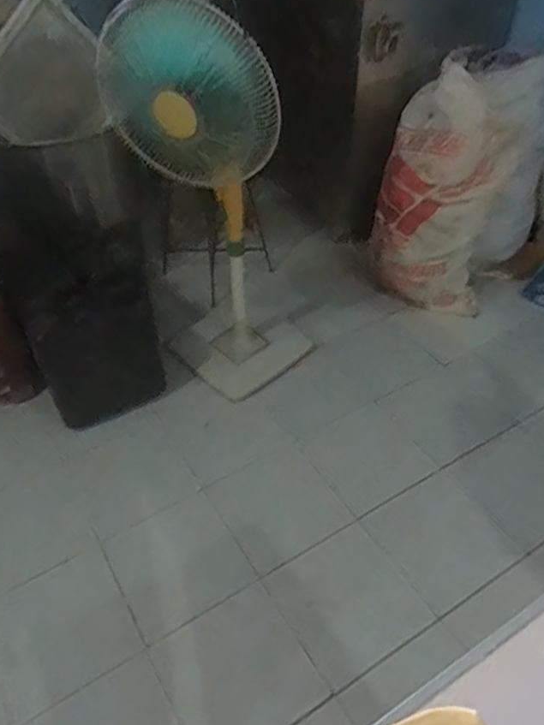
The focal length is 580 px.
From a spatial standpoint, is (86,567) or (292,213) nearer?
(86,567)

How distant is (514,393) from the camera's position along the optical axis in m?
1.874

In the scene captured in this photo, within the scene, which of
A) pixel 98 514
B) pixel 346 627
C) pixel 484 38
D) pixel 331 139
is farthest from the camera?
pixel 331 139

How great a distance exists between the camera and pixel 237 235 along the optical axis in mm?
1683

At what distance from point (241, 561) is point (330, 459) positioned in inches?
16.05

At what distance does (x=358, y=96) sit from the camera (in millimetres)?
2014

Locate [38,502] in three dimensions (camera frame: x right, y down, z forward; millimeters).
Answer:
(-664, 396, 1650)

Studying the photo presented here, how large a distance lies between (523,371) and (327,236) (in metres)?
0.889

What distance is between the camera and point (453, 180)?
1958mm

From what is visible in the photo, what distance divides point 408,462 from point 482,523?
25.7 centimetres

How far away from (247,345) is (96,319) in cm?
50.6

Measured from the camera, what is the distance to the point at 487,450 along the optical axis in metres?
1.741

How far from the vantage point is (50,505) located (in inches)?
64.53

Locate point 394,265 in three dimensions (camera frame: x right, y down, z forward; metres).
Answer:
(0.441, -0.349, 2.093)

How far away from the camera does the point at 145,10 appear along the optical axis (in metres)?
1.216

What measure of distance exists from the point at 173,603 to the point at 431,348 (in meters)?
1.153

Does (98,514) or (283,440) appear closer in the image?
(98,514)

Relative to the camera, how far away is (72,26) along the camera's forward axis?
173.6 cm

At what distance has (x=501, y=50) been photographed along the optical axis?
6.449 feet

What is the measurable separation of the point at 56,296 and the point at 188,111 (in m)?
0.843

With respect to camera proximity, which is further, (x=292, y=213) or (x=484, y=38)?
(x=292, y=213)

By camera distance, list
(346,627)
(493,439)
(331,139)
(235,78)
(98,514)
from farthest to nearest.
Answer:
(331,139)
(493,439)
(98,514)
(346,627)
(235,78)

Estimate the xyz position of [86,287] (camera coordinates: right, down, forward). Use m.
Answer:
(-0.604, -0.246, 1.888)
